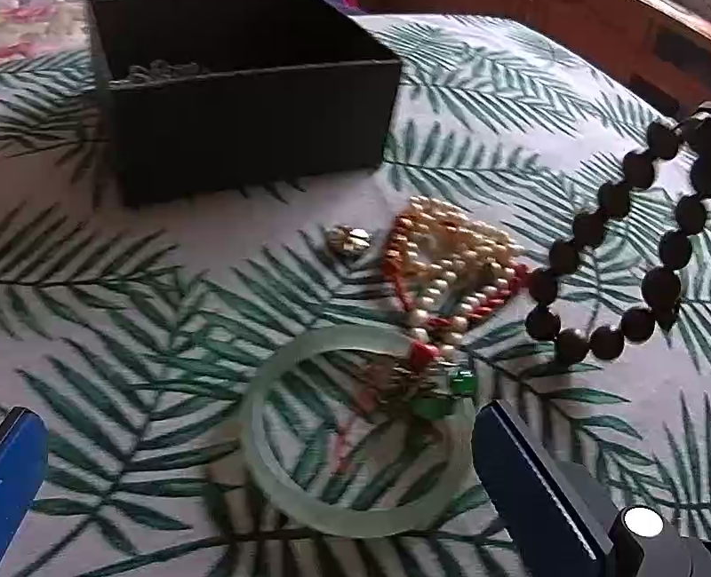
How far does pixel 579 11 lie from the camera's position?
1.24 meters

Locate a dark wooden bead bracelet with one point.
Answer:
(610, 267)

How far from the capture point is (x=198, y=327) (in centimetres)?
17.9

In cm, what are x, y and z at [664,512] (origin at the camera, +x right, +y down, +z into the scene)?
(11.1, 7.8, 15.8)

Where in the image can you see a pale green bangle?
(356, 445)

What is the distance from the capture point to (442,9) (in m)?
1.63

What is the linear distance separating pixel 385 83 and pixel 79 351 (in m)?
0.16

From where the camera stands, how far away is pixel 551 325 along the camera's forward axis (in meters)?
0.19

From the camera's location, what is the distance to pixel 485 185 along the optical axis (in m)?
0.27

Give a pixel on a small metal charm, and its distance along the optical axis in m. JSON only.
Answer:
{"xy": [349, 241], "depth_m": 0.216}

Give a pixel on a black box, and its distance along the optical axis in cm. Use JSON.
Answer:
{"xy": [245, 98], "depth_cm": 19.9}

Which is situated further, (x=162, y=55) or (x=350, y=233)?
(x=162, y=55)

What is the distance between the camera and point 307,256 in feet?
0.69

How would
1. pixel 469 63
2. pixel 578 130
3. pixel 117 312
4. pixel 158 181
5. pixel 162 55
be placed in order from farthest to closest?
pixel 469 63, pixel 578 130, pixel 162 55, pixel 158 181, pixel 117 312

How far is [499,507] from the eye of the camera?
0.10 m

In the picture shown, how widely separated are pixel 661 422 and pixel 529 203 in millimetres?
127

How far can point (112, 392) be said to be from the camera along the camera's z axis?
6.10 inches

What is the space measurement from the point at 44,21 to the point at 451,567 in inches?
54.00

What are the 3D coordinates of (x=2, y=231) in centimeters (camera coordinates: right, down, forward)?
(-14.4, -2.3, 19.0)

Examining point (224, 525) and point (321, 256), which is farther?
point (321, 256)
